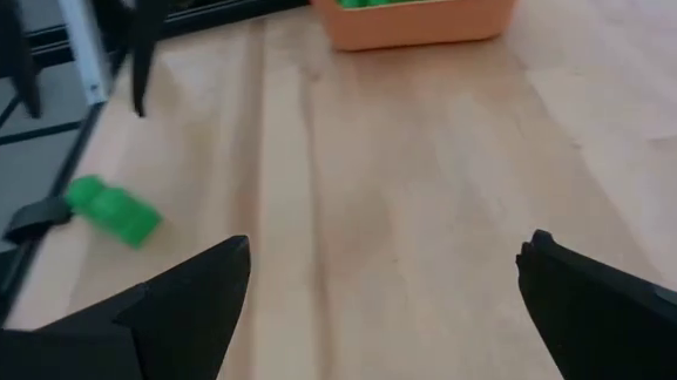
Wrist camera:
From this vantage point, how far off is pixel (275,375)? Its depth is about 21.3 centimeters.
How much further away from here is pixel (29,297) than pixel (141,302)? Estimated 21.3 centimeters.
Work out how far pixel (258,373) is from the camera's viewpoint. 21.6 centimeters, roughly.
